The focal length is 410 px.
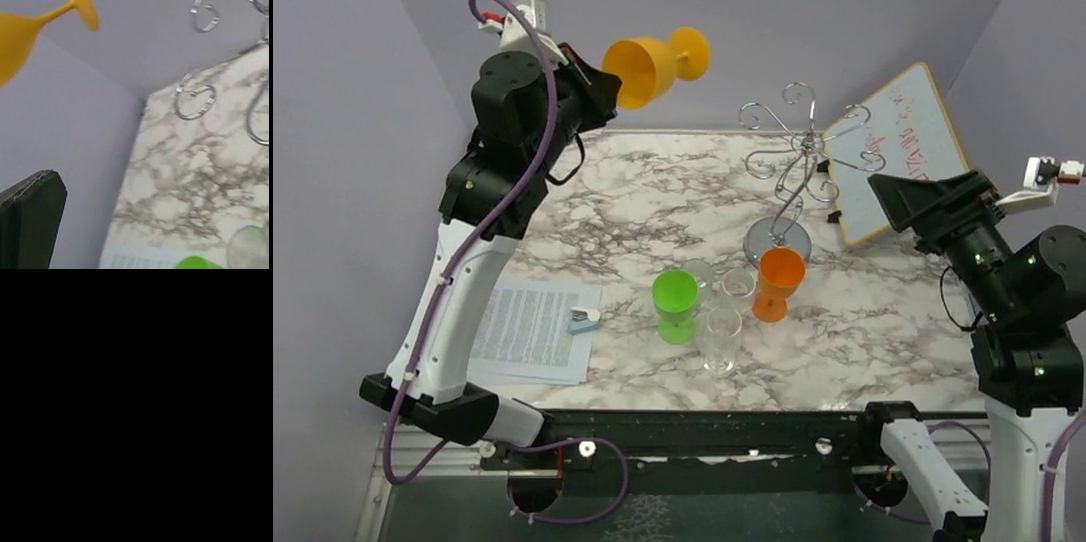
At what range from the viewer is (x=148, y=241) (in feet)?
2.86

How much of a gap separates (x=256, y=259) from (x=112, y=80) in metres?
0.79

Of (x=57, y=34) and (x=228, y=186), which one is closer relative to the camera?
(x=228, y=186)

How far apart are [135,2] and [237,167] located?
1.350 ft

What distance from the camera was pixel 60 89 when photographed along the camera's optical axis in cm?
108.2

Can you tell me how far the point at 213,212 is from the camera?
756 mm

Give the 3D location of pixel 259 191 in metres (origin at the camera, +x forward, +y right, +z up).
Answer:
(0.691, 0.216, -0.099)

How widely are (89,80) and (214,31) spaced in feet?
1.30

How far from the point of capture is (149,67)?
1.08m

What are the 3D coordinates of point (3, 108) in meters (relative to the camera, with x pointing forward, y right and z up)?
(0.985, -0.295, 0.059)

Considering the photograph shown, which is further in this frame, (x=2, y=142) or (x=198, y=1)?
(x=2, y=142)

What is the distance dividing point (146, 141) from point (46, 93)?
274 millimetres

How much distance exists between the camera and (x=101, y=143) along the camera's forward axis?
111.8 cm

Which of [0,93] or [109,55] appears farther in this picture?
[109,55]

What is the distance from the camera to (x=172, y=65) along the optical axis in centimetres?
104.9

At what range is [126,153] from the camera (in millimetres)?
1159

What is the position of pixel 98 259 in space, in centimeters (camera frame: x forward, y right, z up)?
(103.8, -8.6, -30.5)

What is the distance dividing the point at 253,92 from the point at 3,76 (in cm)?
53.7

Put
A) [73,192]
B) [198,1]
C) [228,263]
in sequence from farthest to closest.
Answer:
[73,192]
[198,1]
[228,263]

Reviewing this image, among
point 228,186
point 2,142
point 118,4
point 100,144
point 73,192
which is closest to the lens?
point 228,186

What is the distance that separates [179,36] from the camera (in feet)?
3.08

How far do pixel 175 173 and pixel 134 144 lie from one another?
22.7 cm

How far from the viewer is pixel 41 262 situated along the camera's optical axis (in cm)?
13.2
